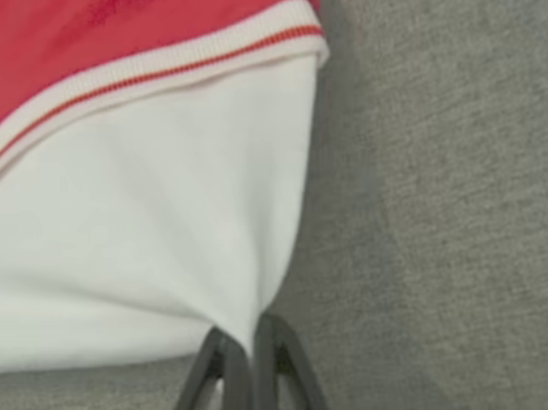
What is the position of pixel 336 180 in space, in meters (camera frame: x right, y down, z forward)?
(0.014, -0.005, 0.154)

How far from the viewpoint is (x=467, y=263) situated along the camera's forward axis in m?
0.136

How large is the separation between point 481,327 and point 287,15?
8.2cm

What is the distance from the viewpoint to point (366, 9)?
0.533ft

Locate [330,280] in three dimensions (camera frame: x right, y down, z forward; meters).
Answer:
(0.013, 0.017, 0.148)

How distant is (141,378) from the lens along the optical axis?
166 millimetres

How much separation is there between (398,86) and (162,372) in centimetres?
9.1

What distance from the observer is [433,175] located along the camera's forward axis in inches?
5.67

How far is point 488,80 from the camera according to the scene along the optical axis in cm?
14.5

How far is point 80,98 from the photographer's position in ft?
0.561

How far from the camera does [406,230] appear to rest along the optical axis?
0.144 m

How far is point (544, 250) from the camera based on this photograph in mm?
130

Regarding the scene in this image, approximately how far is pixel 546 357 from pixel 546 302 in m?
0.011

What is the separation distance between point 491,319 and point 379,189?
0.037 metres

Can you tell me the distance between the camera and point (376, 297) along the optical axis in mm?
143

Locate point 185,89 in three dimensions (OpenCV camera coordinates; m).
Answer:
(-0.022, -0.028, 0.161)
